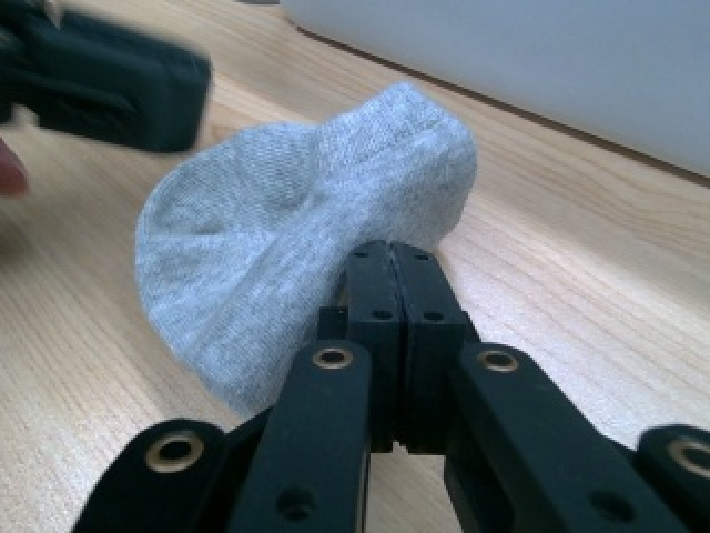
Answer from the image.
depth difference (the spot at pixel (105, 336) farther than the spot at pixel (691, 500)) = 3.6 inches
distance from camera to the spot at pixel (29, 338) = 5.6 inches
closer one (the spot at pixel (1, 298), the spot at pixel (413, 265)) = the spot at pixel (413, 265)
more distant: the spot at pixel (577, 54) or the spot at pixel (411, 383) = the spot at pixel (577, 54)
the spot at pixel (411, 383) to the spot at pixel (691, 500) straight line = 1.4 inches
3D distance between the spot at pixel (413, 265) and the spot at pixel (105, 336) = 4.0 inches
